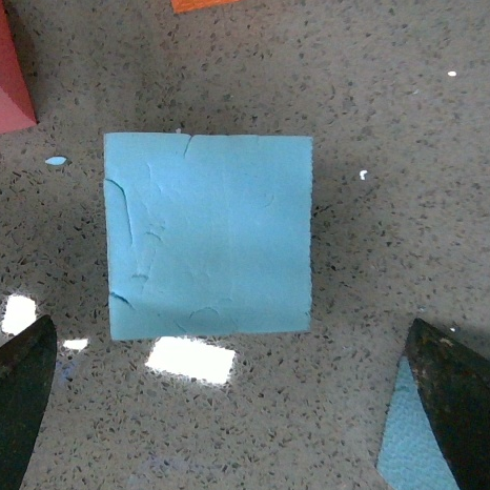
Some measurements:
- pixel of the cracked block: (209, 248)
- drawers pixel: No drawers visible
